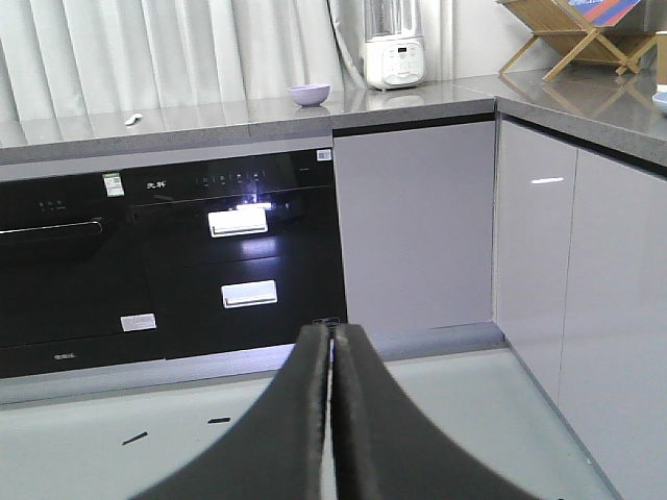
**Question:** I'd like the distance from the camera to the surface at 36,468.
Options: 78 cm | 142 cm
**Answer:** 142 cm

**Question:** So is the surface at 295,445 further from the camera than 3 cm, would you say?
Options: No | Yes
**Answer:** Yes

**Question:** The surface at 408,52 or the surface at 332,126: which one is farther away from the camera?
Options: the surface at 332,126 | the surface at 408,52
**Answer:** the surface at 408,52

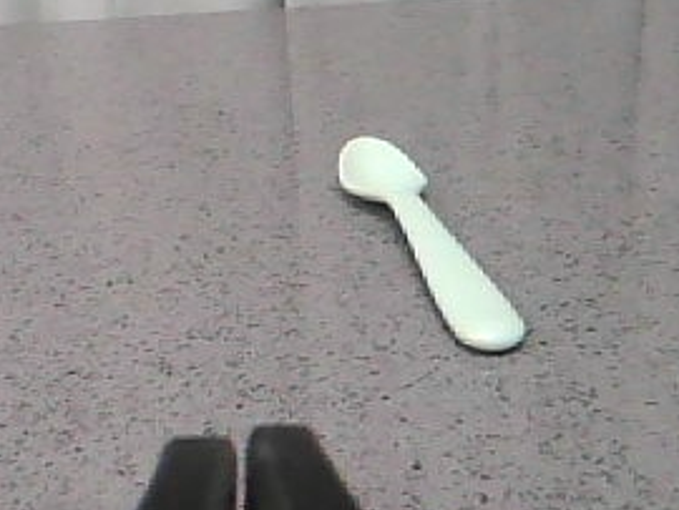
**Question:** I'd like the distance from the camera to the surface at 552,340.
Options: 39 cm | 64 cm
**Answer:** 39 cm

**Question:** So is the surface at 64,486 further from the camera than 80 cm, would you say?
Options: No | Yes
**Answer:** No

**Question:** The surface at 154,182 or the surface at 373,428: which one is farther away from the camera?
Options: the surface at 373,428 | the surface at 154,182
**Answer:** the surface at 154,182

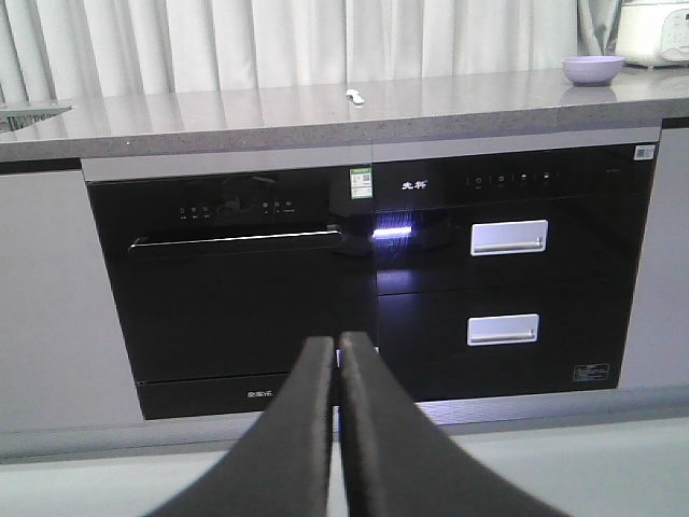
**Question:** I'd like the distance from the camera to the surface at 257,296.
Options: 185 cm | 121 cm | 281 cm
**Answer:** 121 cm

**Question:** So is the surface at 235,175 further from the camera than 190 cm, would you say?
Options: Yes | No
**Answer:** No

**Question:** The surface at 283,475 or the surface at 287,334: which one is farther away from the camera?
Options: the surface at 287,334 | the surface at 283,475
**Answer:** the surface at 287,334

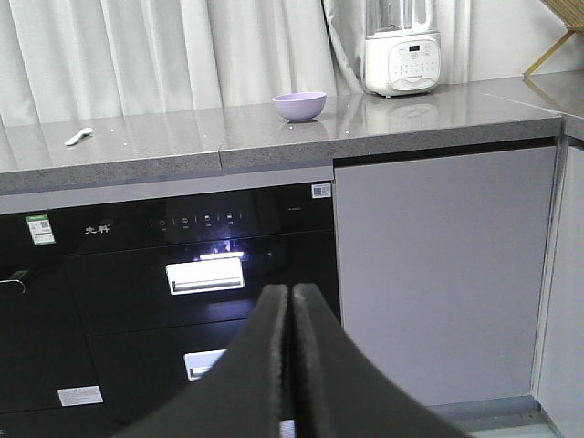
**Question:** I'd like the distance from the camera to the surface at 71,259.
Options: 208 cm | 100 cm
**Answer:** 100 cm

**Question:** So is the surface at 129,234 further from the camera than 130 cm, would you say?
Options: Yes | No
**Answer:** No

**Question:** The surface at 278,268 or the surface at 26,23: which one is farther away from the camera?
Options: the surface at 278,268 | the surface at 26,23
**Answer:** the surface at 26,23

